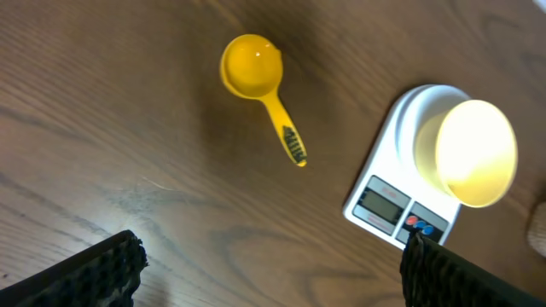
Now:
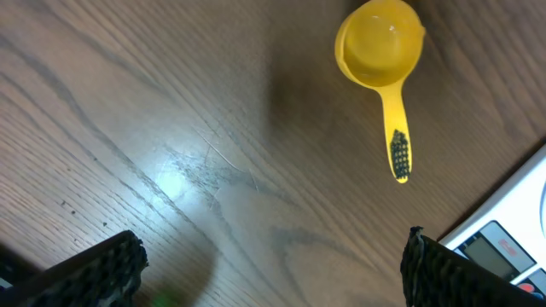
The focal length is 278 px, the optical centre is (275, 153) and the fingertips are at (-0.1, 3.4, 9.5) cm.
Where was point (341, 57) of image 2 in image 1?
[226, 81]
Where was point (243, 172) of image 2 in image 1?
[172, 191]
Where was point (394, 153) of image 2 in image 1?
[288, 144]
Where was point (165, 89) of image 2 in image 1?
[84, 137]
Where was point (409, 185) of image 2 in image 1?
[308, 167]
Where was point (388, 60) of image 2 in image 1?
[262, 77]
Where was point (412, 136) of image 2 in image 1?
[298, 128]
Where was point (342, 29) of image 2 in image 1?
[221, 61]
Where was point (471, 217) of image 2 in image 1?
[359, 178]
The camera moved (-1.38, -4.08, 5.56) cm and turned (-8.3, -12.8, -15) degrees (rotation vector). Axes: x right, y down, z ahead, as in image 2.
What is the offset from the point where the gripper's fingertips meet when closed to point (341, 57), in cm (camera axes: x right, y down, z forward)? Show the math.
Match in image 1: (226, 81)
Lens distortion: small
Without the rotation = (226, 81) rotated by (8.3, 12.8, 15) degrees = (314, 34)
Disparity in x = 314 - 341 = -27 px
Pixels from centre = 314 - 275 = 39 px
Depth = (focal length · move right - pixels from centre · move ahead) / disparity = (278 · (-1.38) - 39 · 5.56) / (-27) = (-383.64 - 216.84) / (-27) = -600.48 / (-27) = 22.2 cm
Right of the camera = (x - centre x) · depth / focal length = (341 - 275) · 22.2 / 278 = 5.3 cm
Down from the camera = (y - centre y) · depth / focal length = (57 - 153) · 22.2 / 278 = -7.7 cm
From the fingertips = (right, down, depth) - fingertips = (5.3, -7.7, 22.2) - (-0.1, 3.4, 9.5) = (5.4, -11.1, 12.7) cm
Between the fingers? no
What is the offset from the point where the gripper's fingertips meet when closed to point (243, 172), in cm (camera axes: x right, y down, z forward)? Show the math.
Match in image 1: (172, 191)
Lens distortion: small
Without the rotation = (172, 191) rotated by (8.3, 12.8, 15) degrees = (237, 131)
Disparity in y = 131 - 172 = -41 px
Pixels from centre = 131 - 153 = -22 px
Depth = (focal length · move down - pixels from centre · move ahead) / disparity = (278 · (-4.08) - (-22) · 5.56) / (-41) = (-1134.24 - (-122.32)) / (-41) = -1011.92 / (-41) = 24.7 cm
Right of the camera = (x - centre x) · depth / focal length = (243 - 275) · 24.7 / 278 = -2.8 cm
Down from the camera = (y - centre y) · depth / focal length = (172 - 153) · 24.7 / 278 = 1.7 cm
From the fingertips = (right, down, depth) - fingertips = (-2.8, 1.7, 24.7) - (-0.1, 3.4, 9.5) = (-2.7, -1.7, 15.2) cm
Between the fingers? no
